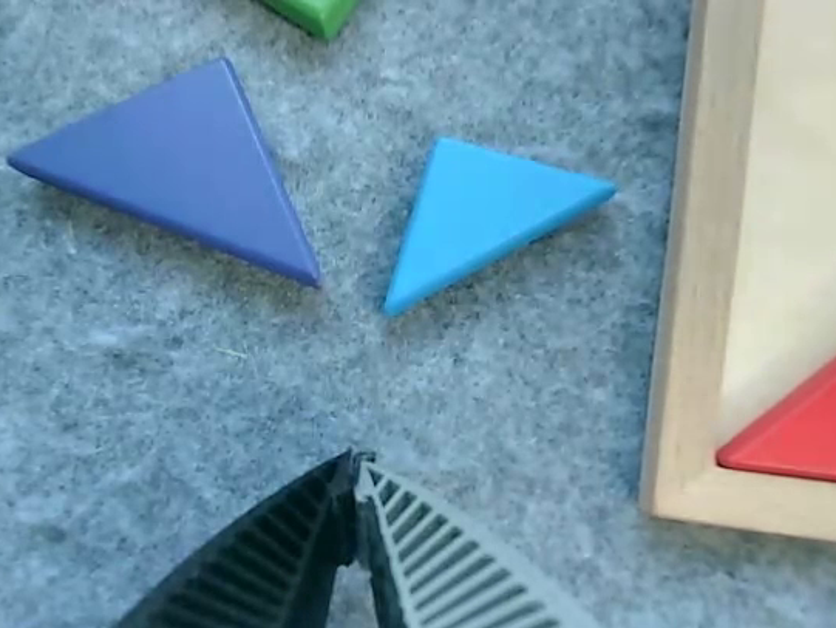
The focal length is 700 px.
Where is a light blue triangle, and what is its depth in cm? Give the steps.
Location: (487, 217)
Edge pixels: (442, 138), (502, 255)
Size in the image = sqrt((502 - 442)**2 + (255 - 138)**2) = 131 px
True size ~ 2.4 cm
Depth = focal length * true size / size in the image = 700 * 2.4 / 131 = 12.8 cm
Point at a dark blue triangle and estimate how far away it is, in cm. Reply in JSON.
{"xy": [178, 163], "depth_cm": 13.0}
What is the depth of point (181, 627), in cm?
8.7
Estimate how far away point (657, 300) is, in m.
0.131
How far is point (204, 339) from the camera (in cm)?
13.7
